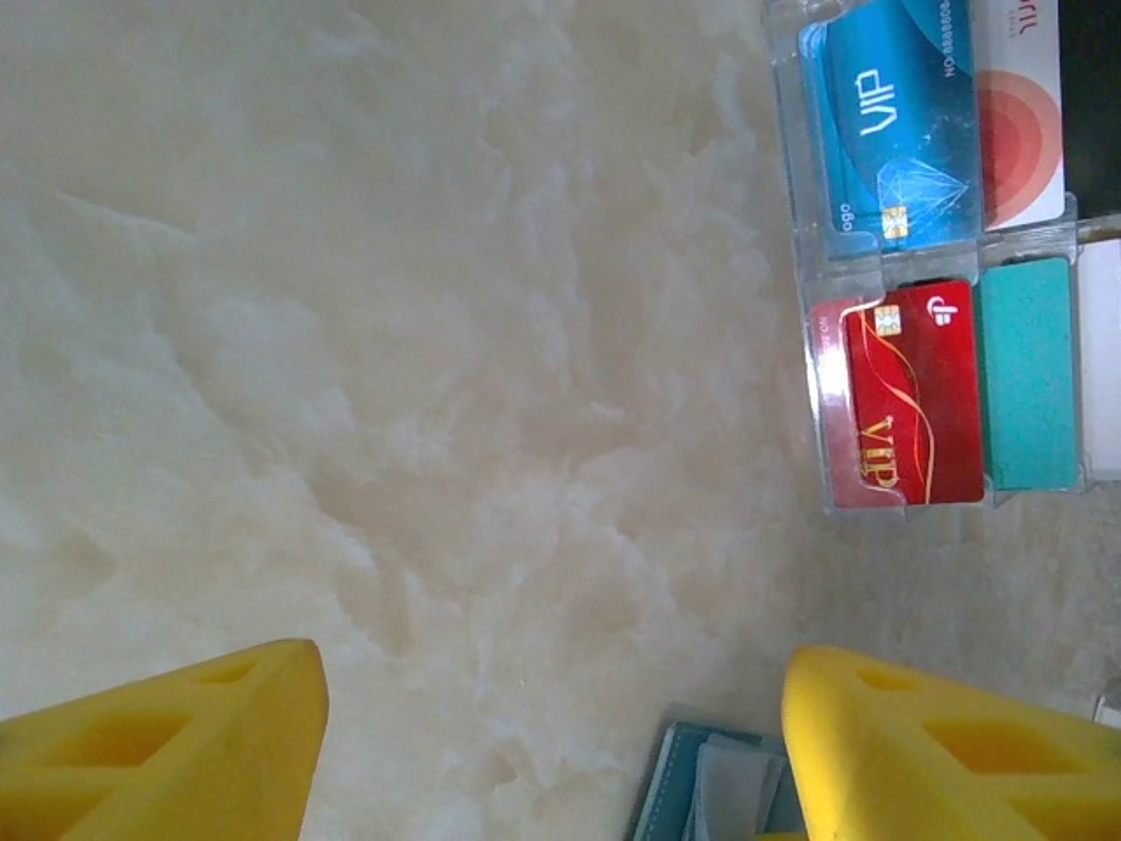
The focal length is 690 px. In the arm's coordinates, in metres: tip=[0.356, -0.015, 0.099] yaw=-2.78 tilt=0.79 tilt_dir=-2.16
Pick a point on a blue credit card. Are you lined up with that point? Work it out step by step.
Blue credit card: pixel (888, 65)
Going straight down, the gripper lands at: (321, 563)
Gap right in the image ≈ 0.184 m
Gap up in the image ≈ 0.155 m
Image right, in the arm's axes = (cos(yaw), sin(yaw)) = (cos(-2.78), sin(-2.78)) = (-0.935, -0.354)
Image up, in the arm's axes = (-sin(yaw), cos(yaw)) = (0.354, -0.935)
Move = gap right · image right + gap up · image up = 0.184 · (-0.935, -0.354) + 0.155 · (0.354, -0.935) = (-0.117, -0.210) m
New position = tip + move = (0.356, -0.015) + (-0.117, -0.210) = (0.239, -0.225) m
Length of the move = √((-0.117)² + (-0.210)²) = 0.240 m
Lined up (within 0.02 m)? 0.240 ≥ 0.02, so no
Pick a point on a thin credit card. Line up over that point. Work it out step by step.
Thin credit card: pixel (913, 346)
Going straight down, the gripper lands at: (321, 563)
Gap right in the image ≈ 0.207 m
Gap up in the image ≈ 0.060 m
Image right, in the arm's axes = (cos(yaw), sin(yaw)) = (cos(-2.78), sin(-2.78)) = (-0.935, -0.354)
Image up, in the arm's axes = (-sin(yaw), cos(yaw)) = (0.354, -0.935)
Move = gap right · image right + gap up · image up = 0.207 · (-0.935, -0.354) + 0.060 · (0.354, -0.935) = (-0.172, -0.129) m
New position = tip + move = (0.356, -0.015) + (-0.172, -0.129) = (0.184, -0.144) m
Length of the move = √((-0.172)² + (-0.129)²) = 0.215 m
Already lined up (within 0.02 m)? 0.215 ≥ 0.02, so no
